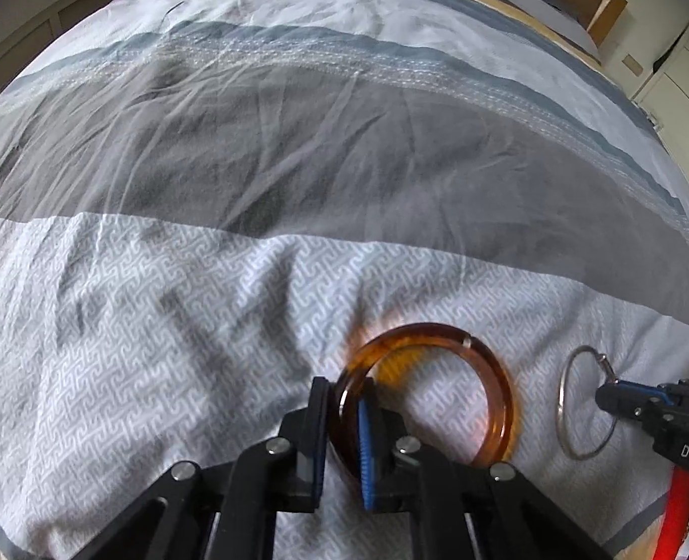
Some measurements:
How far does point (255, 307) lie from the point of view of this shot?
4.5 inches.
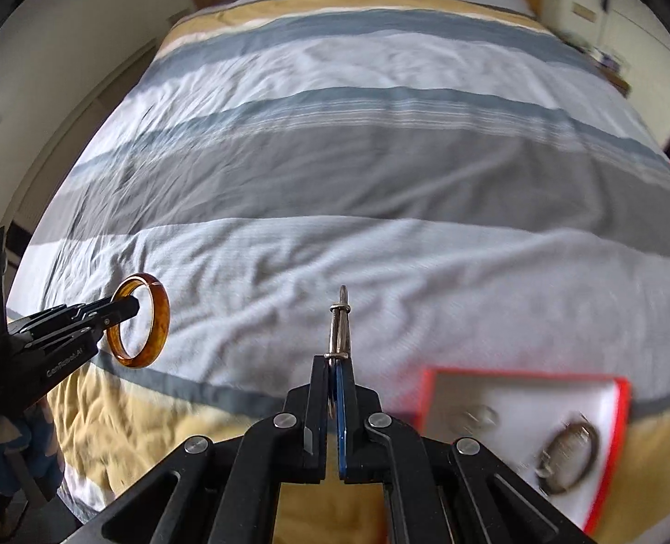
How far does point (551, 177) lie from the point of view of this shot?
10.2 inches.
